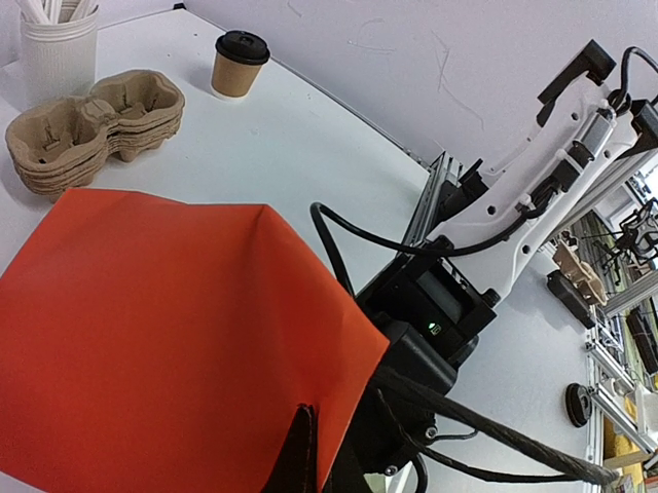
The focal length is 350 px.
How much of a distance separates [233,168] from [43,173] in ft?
0.83

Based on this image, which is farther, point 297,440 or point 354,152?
point 354,152

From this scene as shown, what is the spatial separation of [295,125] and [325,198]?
0.16 m

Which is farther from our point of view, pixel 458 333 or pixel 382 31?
pixel 382 31

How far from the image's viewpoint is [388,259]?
1.627 feet

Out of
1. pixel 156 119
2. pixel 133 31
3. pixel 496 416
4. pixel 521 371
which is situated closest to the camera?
pixel 156 119

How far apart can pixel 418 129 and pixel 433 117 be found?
4.3 centimetres

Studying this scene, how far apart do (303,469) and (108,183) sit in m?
0.41

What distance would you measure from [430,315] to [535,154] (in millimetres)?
138

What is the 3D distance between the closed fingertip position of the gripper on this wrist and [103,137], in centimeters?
34.1

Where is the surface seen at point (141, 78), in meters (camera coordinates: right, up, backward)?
(-0.227, 0.207, -0.374)

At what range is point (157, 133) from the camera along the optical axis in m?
0.36

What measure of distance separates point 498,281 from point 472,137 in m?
0.55

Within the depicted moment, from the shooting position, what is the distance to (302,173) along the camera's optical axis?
51.7cm

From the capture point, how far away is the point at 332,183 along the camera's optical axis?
1.749ft

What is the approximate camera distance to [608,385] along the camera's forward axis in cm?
56.8

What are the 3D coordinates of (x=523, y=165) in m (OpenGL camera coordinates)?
(0.145, 0.053, -0.214)

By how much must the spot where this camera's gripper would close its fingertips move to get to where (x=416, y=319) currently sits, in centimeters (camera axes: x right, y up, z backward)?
(6.5, 0.0, -12.9)

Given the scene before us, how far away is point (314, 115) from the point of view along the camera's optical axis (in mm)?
619

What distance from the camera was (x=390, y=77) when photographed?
2.152 feet

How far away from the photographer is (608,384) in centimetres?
57.2

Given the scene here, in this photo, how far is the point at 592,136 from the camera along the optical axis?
0.630 ft

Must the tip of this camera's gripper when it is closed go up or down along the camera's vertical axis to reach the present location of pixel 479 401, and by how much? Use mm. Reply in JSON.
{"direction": "down", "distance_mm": 171}

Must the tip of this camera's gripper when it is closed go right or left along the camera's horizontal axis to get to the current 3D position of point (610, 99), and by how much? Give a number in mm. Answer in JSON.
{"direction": "right", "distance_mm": 218}

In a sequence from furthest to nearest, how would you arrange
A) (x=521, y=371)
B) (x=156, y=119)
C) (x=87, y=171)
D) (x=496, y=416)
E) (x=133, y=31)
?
(x=133, y=31) → (x=521, y=371) → (x=496, y=416) → (x=156, y=119) → (x=87, y=171)

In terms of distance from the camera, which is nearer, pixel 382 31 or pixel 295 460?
pixel 295 460

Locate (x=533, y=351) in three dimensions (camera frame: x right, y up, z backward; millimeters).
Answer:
(382, -199, -523)
